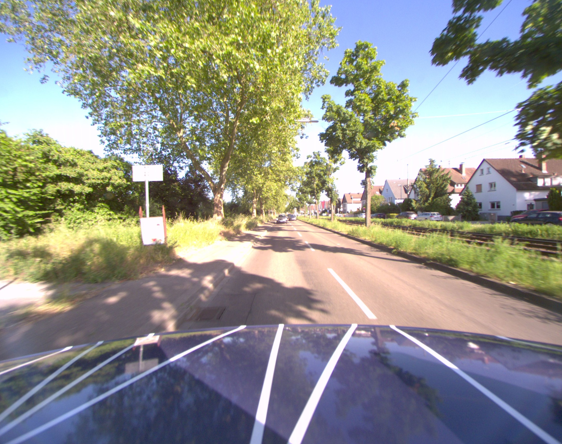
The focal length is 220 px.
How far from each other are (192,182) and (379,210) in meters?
48.0

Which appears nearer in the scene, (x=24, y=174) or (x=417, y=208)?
(x=24, y=174)

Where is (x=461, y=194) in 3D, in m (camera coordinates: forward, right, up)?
(36.78, 30.98, 4.73)

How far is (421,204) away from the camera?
38.0 meters

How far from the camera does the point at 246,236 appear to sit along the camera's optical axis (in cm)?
1575

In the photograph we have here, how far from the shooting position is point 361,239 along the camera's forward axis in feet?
38.6

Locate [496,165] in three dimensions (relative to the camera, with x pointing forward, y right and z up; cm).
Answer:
(3103, 3121, 820)

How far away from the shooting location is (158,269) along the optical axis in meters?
6.16

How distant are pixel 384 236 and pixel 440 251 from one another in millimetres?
2857

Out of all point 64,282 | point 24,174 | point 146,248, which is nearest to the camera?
point 64,282

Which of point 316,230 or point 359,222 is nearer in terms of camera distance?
point 316,230

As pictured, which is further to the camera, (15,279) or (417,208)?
(417,208)

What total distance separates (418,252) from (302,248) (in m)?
4.84

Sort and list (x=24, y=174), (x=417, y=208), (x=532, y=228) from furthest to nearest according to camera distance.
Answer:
(x=417, y=208) > (x=532, y=228) > (x=24, y=174)

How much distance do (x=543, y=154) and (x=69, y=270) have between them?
997cm

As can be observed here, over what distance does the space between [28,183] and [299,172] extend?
26.8 metres

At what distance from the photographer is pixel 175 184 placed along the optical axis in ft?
60.2

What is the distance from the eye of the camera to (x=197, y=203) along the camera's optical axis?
19512mm

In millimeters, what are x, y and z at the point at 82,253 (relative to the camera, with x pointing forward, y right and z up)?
(4953, -4510, -716)

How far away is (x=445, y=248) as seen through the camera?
7.62m

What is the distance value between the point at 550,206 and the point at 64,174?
1460 inches

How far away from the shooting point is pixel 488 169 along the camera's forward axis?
3202 centimetres

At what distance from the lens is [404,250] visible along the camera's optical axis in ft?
24.3
